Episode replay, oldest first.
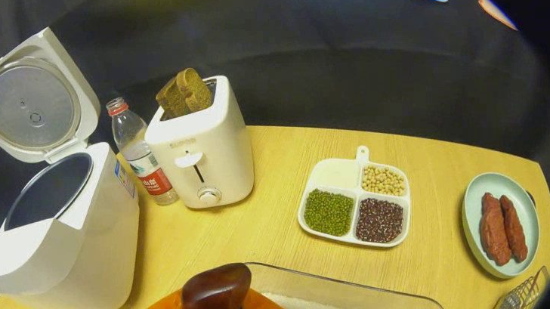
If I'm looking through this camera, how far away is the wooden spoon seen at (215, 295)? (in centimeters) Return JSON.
{"answer_cm": 8.1}
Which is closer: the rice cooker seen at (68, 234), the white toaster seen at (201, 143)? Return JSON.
{"answer": "rice cooker"}
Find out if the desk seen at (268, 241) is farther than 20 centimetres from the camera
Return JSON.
{"answer": true}
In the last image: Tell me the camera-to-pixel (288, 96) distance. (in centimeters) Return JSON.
{"answer_cm": 58.1}
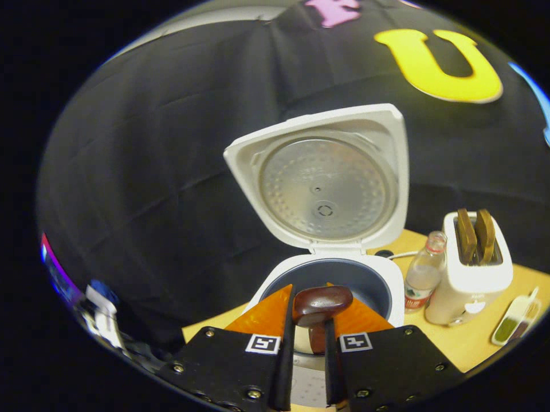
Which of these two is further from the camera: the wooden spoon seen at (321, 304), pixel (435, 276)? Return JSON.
{"answer": "pixel (435, 276)"}
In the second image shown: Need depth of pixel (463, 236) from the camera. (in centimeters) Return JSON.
{"answer_cm": 16.0}
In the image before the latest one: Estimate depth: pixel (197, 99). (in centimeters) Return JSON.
{"answer_cm": 33.5}
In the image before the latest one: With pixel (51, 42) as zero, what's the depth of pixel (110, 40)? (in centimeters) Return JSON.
{"answer_cm": 31.0}
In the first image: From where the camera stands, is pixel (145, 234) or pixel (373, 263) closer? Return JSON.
{"answer": "pixel (373, 263)"}
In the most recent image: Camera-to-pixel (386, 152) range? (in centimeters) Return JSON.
{"answer_cm": 14.7}
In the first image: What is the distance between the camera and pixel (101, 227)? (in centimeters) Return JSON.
{"answer_cm": 22.6}
